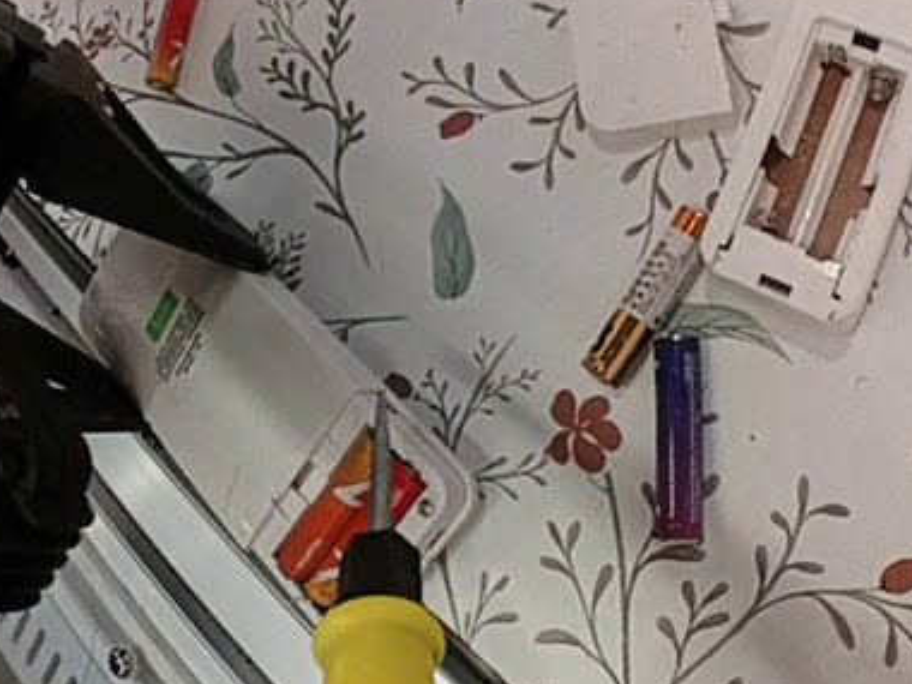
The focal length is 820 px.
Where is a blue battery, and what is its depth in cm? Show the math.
Position in the image: (678, 440)
Opposite edges: (679, 339), (679, 543)
Apparent size = 543 - 339 = 204 px
Physical size ≈ 4.3 cm
Depth = focal length × physical size / apparent size = 820 × 4.3 / 204 = 17.3 cm
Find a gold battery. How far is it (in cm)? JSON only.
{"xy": [649, 294], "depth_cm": 16.8}
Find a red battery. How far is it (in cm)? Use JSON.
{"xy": [176, 30], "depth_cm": 25.9}
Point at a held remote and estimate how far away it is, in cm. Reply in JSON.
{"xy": [229, 370], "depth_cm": 20.9}
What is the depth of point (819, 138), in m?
0.150
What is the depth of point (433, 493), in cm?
19.4
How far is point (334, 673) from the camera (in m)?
0.103
